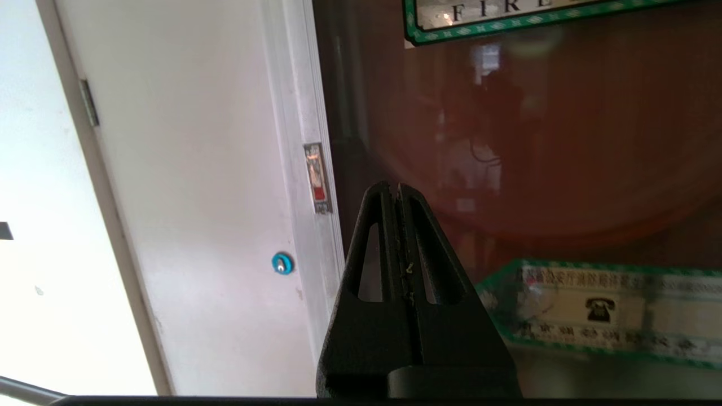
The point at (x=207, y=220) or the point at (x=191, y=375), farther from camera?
The point at (x=191, y=375).
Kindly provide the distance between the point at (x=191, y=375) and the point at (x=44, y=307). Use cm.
Approx. 52.8 centimeters.
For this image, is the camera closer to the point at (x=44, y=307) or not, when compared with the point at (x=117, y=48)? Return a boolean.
False
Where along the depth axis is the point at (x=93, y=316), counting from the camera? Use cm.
Approx. 103.8 centimeters.
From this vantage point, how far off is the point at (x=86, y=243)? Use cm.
Approx. 95.2 centimeters.
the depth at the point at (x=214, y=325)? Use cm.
Approx. 91.2 centimeters.
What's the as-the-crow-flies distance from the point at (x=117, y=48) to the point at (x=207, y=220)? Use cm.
Approx. 40.1 centimeters.
